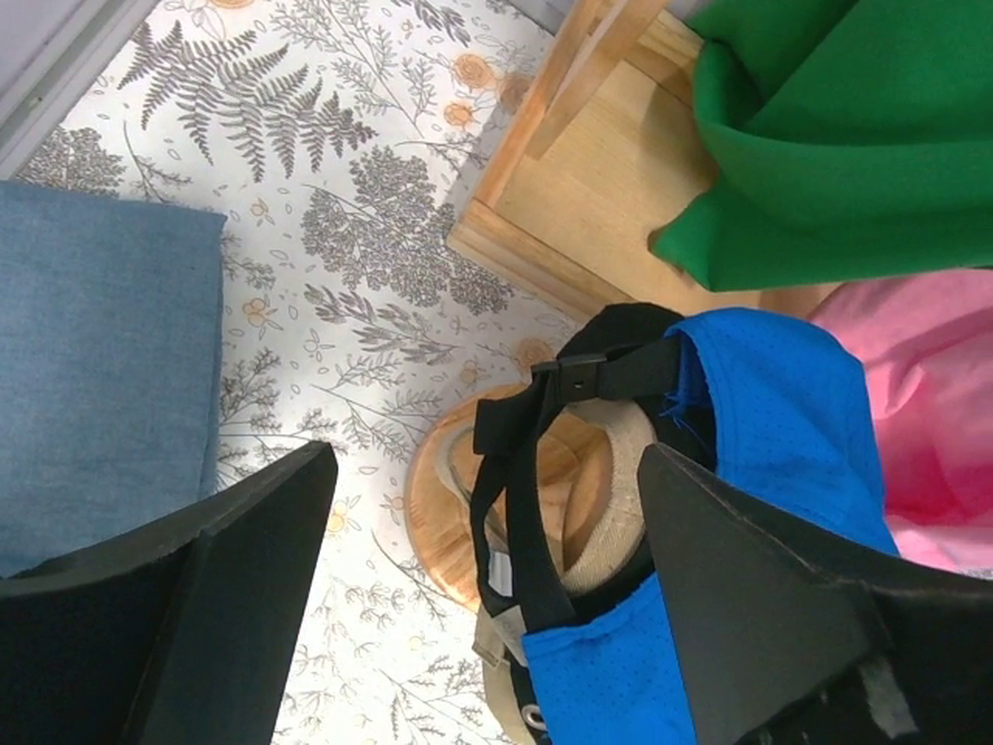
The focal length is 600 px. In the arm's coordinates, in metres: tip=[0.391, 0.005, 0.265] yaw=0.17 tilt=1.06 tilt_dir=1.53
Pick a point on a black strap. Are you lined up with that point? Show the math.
Black strap: pixel (520, 466)
Where the gripper would land if lowered vertically: (355, 464)
Error right in the picture ≈ 0.026 m
Error up in the picture ≈ -0.002 m
Picture right, in the arm's axes = (cos(yaw), sin(yaw)) = (cos(0.17), sin(0.17)) = (0.986, 0.169)
Picture up, in the arm's axes = (-sin(yaw), cos(yaw)) = (-0.169, 0.986)
Move = error right * picture right + error up * picture up = 0.026 * (0.986, 0.169) + (-0.002) * (-0.169, 0.986) = (0.026, 0.002) m
New position = tip + move = (0.391, 0.005) + (0.026, 0.002) = (0.417, 0.007) m
Distance to move = sqrt(0.026^2 + 0.002^2) = 0.026 m
Lined up (within 0.02 m)? 0.026 >= 0.02, so no
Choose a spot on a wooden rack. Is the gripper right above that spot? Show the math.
Wooden rack: pixel (605, 202)
Where the gripper would land if lowered vertically: (355, 464)
Error right in the picture ≈ 0.182 m
Error up in the picture ≈ 0.201 m
Picture right, in the arm's axes = (cos(yaw), sin(yaw)) = (cos(0.17), sin(0.17)) = (0.986, 0.169)
Picture up, in the arm's axes = (-sin(yaw), cos(yaw)) = (-0.169, 0.986)
Move = error right * picture right + error up * picture up = 0.182 * (0.986, 0.169) + 0.201 * (-0.169, 0.986) = (0.145, 0.229) m
New position = tip + move = (0.391, 0.005) + (0.145, 0.229) = (0.536, 0.234) m
Distance to move = sqrt(0.145^2 + 0.229^2) = 0.271 m
Lined up (within 0.02 m)? 0.271 >= 0.02, so no
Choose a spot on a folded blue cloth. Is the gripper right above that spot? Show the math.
Folded blue cloth: pixel (93, 373)
Where the gripper would land if lowered vertically: (355, 464)
Error right in the picture ≈ -0.144 m
Error up in the picture ≈ 0.047 m
Picture right, in the arm's axes = (cos(yaw), sin(yaw)) = (cos(0.17), sin(0.17)) = (0.986, 0.169)
Picture up, in the arm's axes = (-sin(yaw), cos(yaw)) = (-0.169, 0.986)
Move = error right * picture right + error up * picture up = -0.144 * (0.986, 0.169) + 0.047 * (-0.169, 0.986) = (-0.150, 0.022) m
New position = tip + move = (0.391, 0.005) + (-0.150, 0.022) = (0.241, 0.027) m
Distance to move = sqrt((-0.150)^2 + 0.022^2) = 0.152 m
Lined up (within 0.02 m)? 0.152 >= 0.02, so no
